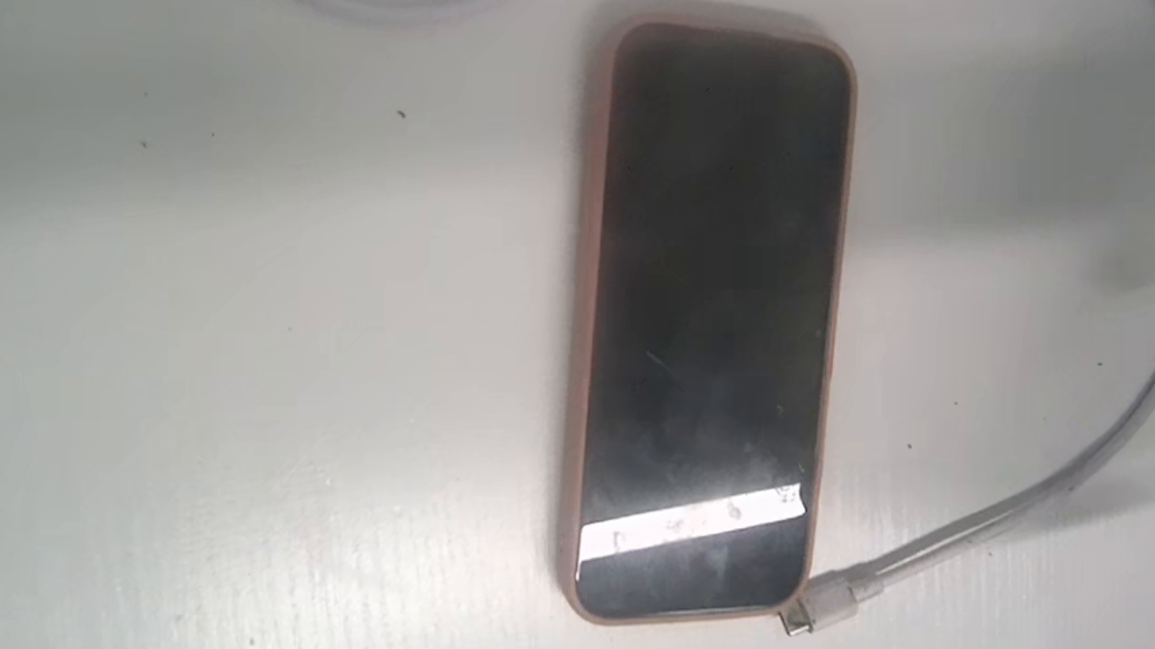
approx. length of the phone located at (718, 156) (mm): 148
